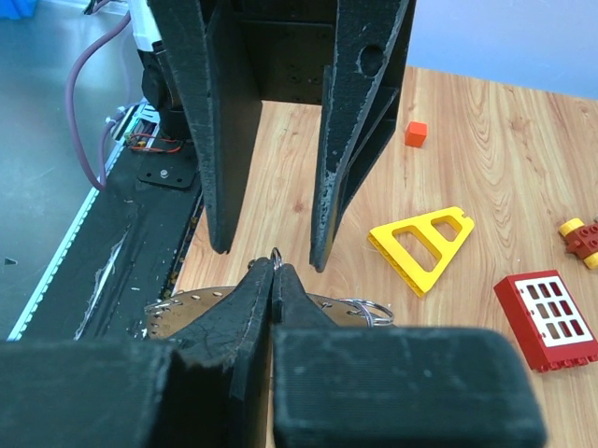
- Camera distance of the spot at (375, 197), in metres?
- 0.533 m.
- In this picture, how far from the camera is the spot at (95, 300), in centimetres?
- 41.7 cm.
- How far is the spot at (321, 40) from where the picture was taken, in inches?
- 5.9 in.
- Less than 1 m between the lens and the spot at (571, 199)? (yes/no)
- Yes.
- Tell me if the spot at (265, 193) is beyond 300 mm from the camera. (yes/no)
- Yes.
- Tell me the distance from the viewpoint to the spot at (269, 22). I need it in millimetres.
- 146 mm.
